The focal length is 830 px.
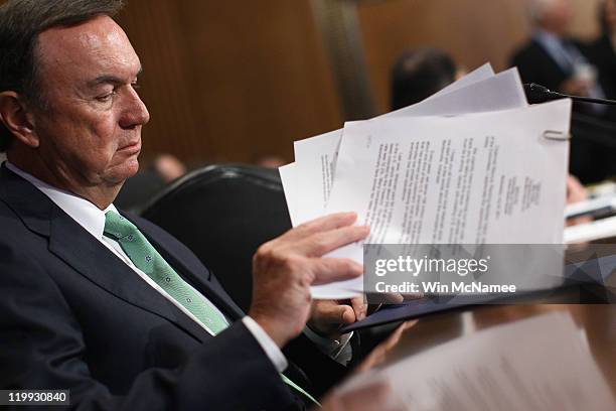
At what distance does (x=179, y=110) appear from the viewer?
6000 mm

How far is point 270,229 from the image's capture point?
252 centimetres

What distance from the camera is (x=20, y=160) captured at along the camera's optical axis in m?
1.61

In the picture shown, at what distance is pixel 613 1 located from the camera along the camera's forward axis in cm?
531

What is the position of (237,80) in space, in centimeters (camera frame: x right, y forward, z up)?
(-52, 612, 92)

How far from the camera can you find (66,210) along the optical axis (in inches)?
61.2

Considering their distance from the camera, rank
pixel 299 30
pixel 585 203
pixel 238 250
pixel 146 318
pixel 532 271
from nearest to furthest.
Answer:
1. pixel 532 271
2. pixel 146 318
3. pixel 238 250
4. pixel 585 203
5. pixel 299 30

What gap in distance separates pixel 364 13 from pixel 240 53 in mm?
1002

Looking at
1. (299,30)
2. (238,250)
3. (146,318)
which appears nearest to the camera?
(146,318)

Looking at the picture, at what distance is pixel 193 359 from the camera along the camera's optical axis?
1259 millimetres

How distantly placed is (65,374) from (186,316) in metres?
0.30

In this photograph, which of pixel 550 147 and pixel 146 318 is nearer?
pixel 550 147

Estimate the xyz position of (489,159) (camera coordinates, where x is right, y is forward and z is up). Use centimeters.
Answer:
(27, 122, 7)

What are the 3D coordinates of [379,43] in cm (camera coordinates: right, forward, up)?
(55, 631, 123)

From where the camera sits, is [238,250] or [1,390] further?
[238,250]

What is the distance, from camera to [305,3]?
598 centimetres

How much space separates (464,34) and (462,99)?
17.4 ft

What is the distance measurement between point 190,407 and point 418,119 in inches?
22.2

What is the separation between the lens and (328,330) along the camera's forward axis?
5.58 ft

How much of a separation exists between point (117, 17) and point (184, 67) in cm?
437

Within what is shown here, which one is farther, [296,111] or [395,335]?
[296,111]

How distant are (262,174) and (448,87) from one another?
1.34 m

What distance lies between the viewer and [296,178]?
1.35 metres
